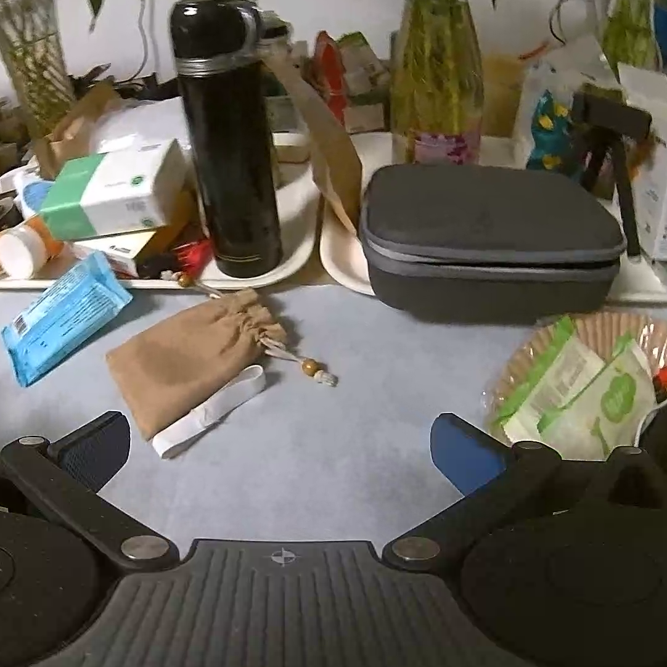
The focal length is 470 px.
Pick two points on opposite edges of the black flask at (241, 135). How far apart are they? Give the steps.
Physical size ≈ 6.1 cm
Edge pixels: (191, 140), (270, 133)
Apparent size = √((270 - 191)² + (140 - 133)²) = 79 px
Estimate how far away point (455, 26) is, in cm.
38.0
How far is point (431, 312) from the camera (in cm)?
33.7
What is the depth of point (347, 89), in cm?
71.7
